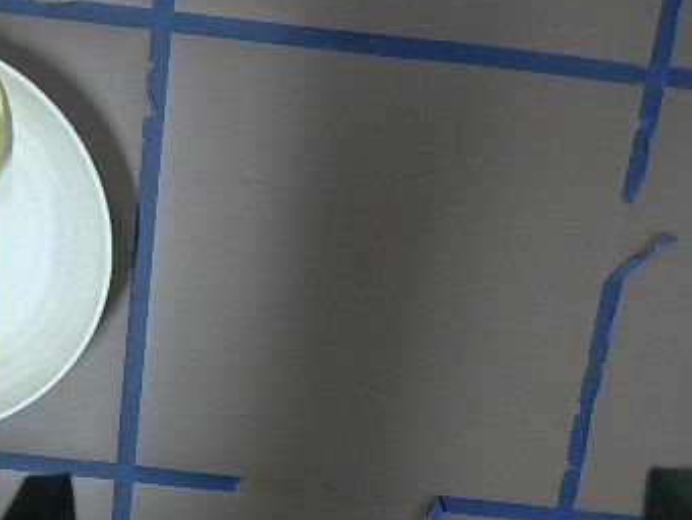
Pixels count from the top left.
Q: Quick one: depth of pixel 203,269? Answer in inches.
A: 18.8
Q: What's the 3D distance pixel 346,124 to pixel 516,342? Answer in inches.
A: 5.6
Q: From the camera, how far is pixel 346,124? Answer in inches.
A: 18.2
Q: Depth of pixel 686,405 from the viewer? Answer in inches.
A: 20.1
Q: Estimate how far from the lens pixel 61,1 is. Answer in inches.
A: 17.4
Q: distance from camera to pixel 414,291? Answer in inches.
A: 19.1
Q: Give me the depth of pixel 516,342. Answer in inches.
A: 19.5
